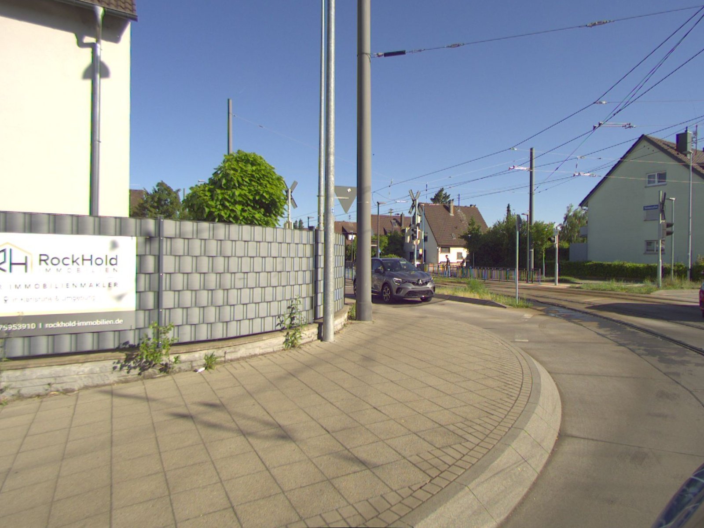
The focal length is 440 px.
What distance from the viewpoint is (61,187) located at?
9287 millimetres

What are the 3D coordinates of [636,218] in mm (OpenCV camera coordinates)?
(24673, -3784, 37827)

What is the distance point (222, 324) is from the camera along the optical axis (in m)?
5.51

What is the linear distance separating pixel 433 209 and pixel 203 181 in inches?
2390

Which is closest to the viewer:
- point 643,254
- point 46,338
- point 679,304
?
point 46,338

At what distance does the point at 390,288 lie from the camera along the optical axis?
1550 cm

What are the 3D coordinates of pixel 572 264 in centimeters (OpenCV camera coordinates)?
(1899, 5, 3754)

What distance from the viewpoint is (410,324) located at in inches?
336

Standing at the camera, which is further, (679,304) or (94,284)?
(679,304)

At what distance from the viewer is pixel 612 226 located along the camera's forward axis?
39.6 m

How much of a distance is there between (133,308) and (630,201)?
43.2 meters

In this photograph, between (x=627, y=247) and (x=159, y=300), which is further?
(x=627, y=247)

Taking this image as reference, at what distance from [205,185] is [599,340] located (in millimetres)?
8024

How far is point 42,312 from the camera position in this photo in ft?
14.7

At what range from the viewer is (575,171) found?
2138 cm

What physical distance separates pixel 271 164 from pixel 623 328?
8358 mm

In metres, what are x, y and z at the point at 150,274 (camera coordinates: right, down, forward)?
(-2.29, 0.12, 4.96)

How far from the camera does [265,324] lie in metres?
6.00

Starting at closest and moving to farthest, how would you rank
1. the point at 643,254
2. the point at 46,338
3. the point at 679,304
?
1. the point at 46,338
2. the point at 679,304
3. the point at 643,254

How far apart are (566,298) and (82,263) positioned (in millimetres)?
15437

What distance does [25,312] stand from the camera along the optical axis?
4406 millimetres

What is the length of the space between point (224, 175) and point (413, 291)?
8.54 metres

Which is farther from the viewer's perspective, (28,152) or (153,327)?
(28,152)
